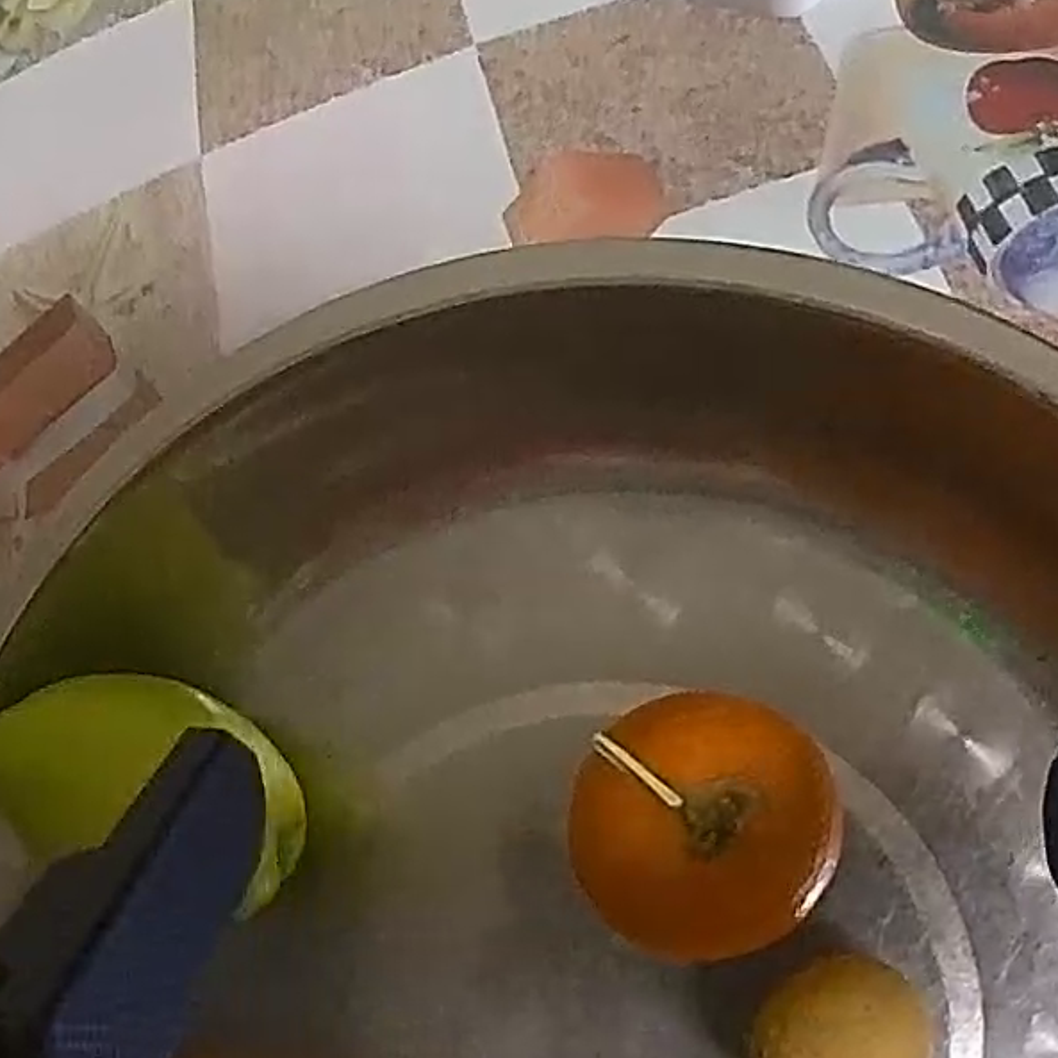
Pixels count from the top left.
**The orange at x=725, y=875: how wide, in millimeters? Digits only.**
36

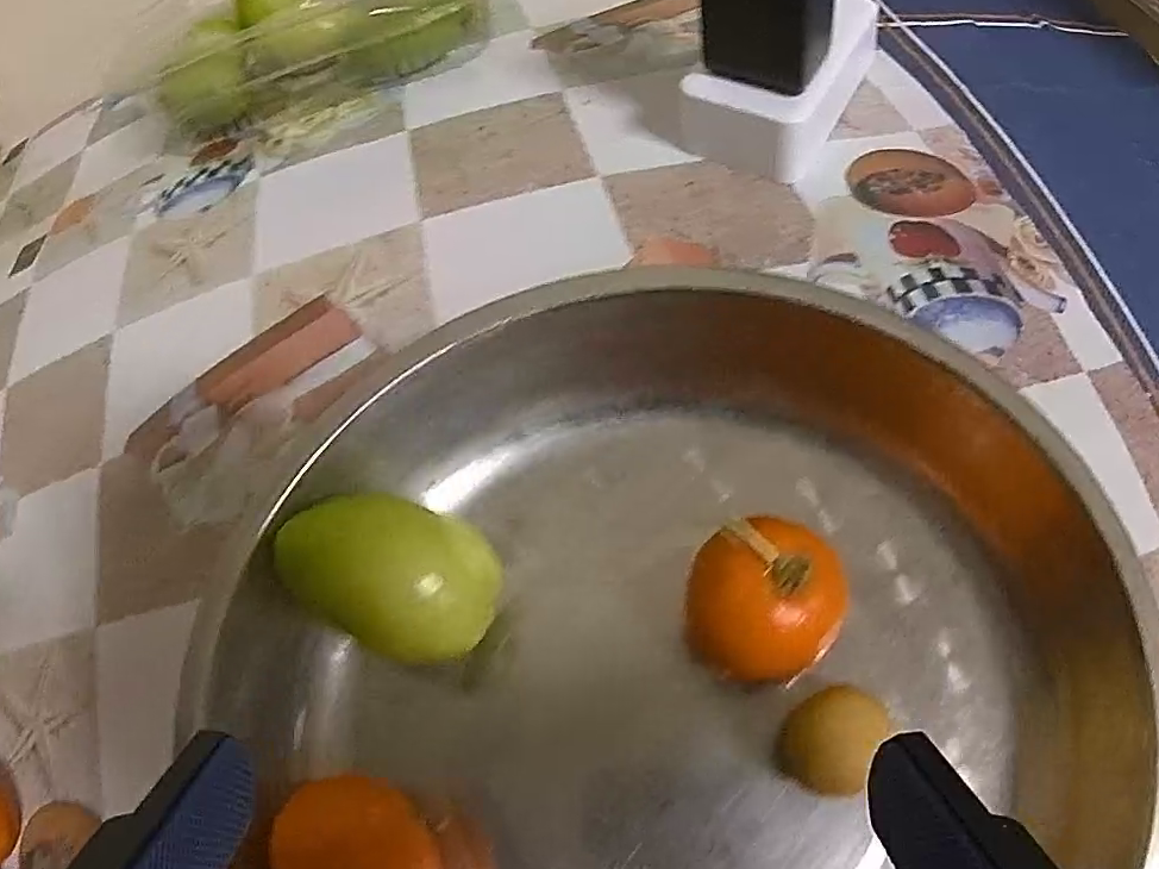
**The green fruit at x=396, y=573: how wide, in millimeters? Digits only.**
34

